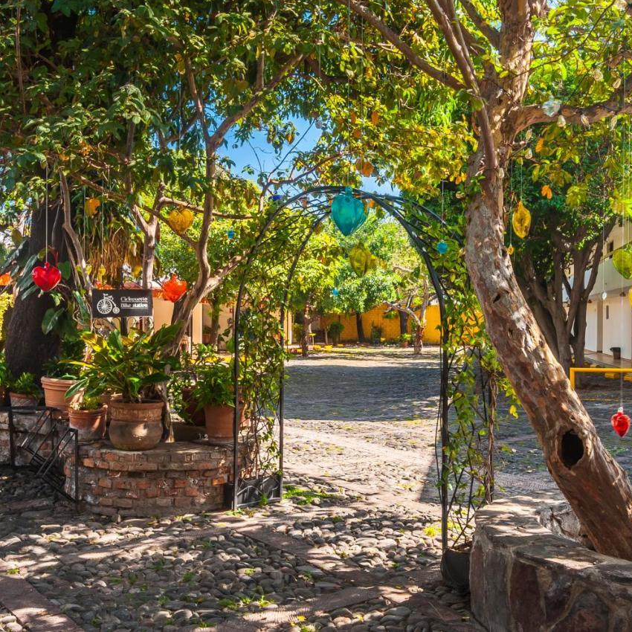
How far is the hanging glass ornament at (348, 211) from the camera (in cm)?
464.5
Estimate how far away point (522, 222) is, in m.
4.516
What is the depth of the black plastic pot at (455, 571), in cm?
447.3
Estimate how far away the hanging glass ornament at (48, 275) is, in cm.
674.6
